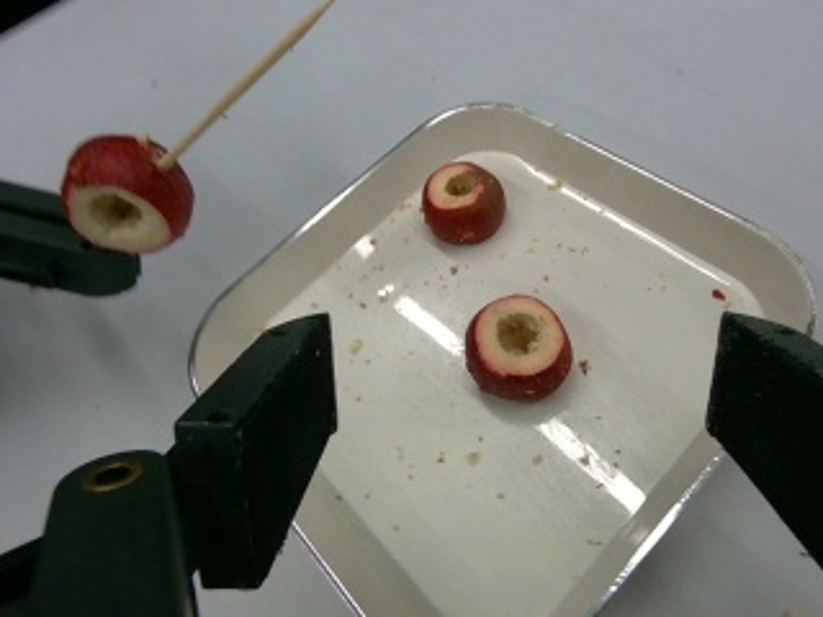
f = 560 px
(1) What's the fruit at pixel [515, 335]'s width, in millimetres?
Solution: 28 millimetres
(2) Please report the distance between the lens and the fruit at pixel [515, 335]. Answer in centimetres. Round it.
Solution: 16 centimetres
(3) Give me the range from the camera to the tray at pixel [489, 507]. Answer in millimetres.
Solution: 153 millimetres
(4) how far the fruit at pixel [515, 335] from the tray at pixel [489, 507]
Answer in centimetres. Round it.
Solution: 5 centimetres
